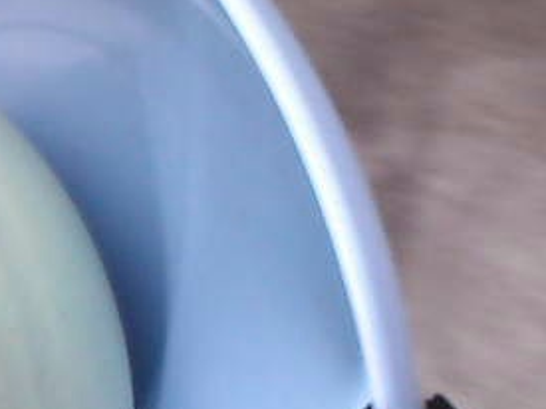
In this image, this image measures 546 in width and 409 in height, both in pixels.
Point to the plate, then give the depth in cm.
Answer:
[253,278], 14.7 cm

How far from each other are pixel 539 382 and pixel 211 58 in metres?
0.090

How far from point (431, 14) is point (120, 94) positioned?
64 mm

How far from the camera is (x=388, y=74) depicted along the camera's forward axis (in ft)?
0.620

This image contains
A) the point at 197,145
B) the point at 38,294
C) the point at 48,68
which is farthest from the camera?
the point at 48,68

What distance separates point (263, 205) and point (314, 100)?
1.30 inches

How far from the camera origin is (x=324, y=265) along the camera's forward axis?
0.133m

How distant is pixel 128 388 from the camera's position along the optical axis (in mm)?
154

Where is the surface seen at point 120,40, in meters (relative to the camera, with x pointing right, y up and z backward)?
(-0.026, 0.029, -0.163)

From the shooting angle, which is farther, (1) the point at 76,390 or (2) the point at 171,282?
(2) the point at 171,282

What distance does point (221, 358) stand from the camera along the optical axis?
0.153 m

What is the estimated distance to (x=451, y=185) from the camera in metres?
0.182

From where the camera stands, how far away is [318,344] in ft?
0.441

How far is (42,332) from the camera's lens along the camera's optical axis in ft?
0.434

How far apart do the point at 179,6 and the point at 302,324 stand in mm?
55

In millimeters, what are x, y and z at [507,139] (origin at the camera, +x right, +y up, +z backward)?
(46, 13, -172)

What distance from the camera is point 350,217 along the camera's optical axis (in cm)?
11.2

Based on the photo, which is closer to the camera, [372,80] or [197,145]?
[197,145]
